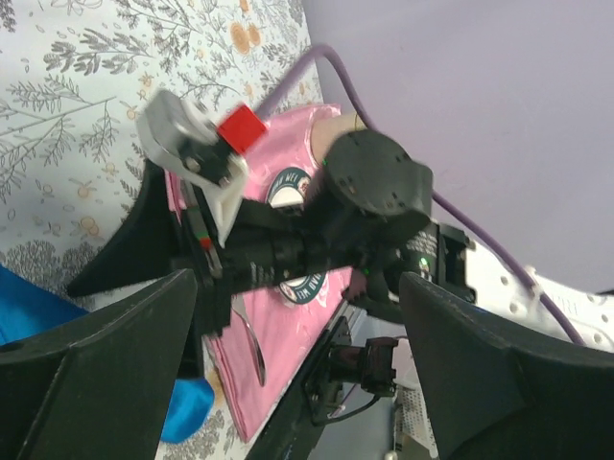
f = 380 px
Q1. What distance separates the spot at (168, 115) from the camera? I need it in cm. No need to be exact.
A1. About 17cm.

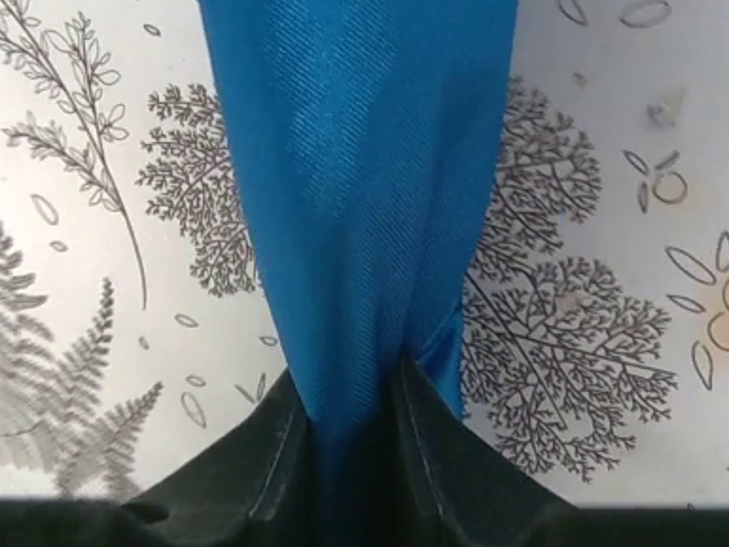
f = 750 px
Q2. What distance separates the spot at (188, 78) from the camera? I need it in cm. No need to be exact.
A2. About 15cm.

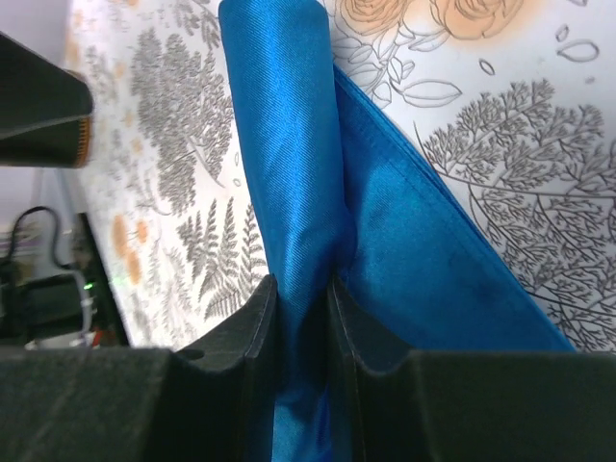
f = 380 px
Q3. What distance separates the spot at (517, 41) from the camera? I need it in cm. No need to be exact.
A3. About 10cm.

